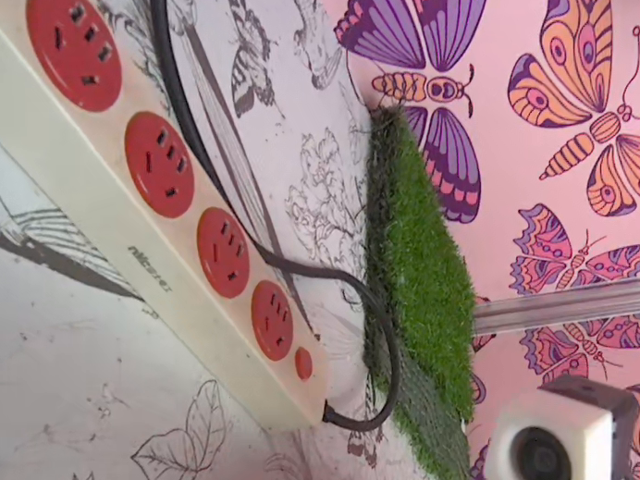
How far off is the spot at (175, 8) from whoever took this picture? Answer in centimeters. Roughly 36 cm
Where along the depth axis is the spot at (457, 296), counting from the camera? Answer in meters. Roughly 0.76 m
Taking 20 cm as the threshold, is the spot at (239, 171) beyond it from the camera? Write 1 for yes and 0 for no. 1
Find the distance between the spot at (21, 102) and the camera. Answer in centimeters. Roughly 23 cm
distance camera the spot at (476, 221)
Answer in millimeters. Roughly 800 mm
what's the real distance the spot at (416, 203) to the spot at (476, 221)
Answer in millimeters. Roughly 191 mm
